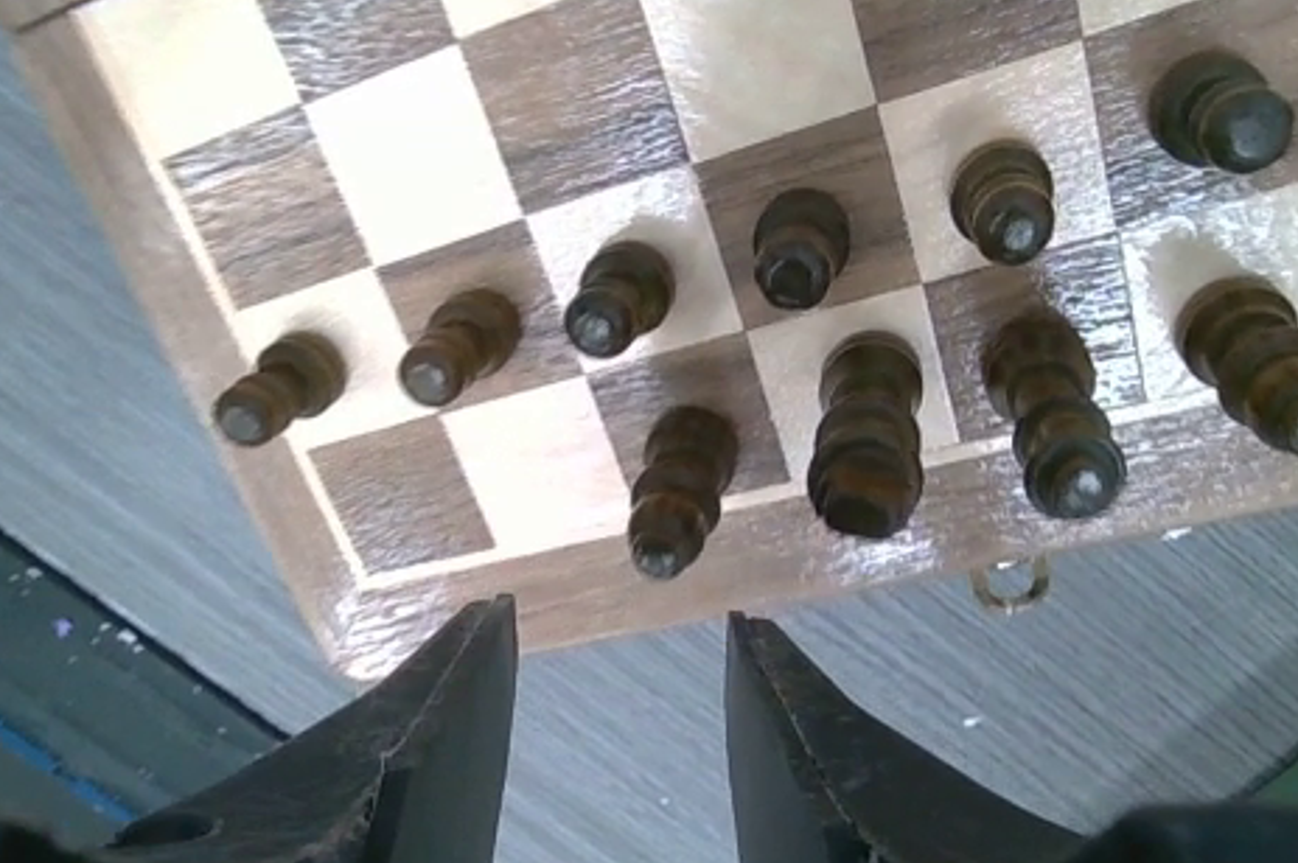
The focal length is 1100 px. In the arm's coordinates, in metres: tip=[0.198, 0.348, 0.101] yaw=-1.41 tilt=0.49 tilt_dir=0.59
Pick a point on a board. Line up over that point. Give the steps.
Board: at (354, 79)
Spot straight below the gripper: (641, 580)
Error right in the picture: about -0.058 m
Error up in the picture: about 0.067 m
Picture right, in the arm's axes = (cos(yaw), sin(yaw)) = (cos(-1.41), sin(-1.41)) = (0.160, -0.987)
Picture up, in the arm's axes = (-sin(yaw), cos(yaw)) = (0.987, 0.160)
Move = error right * picture right + error up * picture up = -0.058 * (0.160, -0.987) + 0.067 * (0.987, 0.160) = (0.057, 0.068) m
Goal = tip + move = (0.198, 0.348) + (0.057, 0.068) = (0.255, 0.416) m
Length of the move = sqrt(0.057^2 + 0.068^2) = 0.089 m
Already lined up (within 0.02 m)? 0.089 >= 0.02, so no
